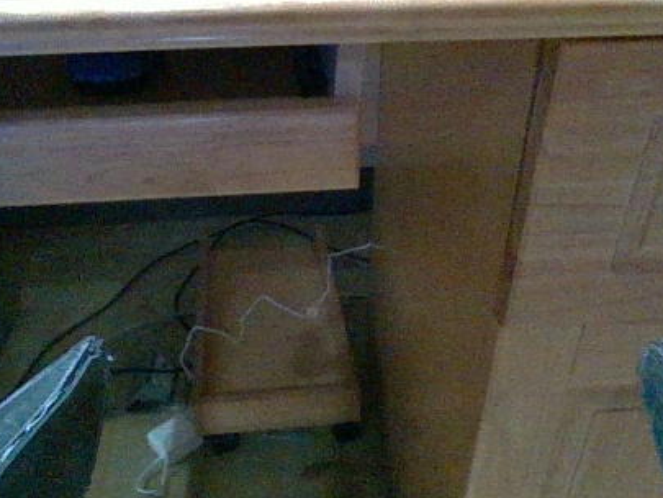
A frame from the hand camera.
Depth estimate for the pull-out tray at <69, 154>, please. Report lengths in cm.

Approx. 33.0 centimetres.

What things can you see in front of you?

I can see a wooden desk with a panelled side, a low wooden stand on wheels, black and white cables, and a small white object on the floor.

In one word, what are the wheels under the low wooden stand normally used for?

Rolling

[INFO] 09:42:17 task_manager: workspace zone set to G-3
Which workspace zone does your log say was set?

The log says the workspace zone was set to G-3.

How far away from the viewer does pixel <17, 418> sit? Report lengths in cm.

Approx. 7.8 centimetres.

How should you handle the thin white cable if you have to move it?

Lift it gently and avoid yanking it, since it could be snagged or plugged in.

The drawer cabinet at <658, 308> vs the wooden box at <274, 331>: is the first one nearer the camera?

Yes.

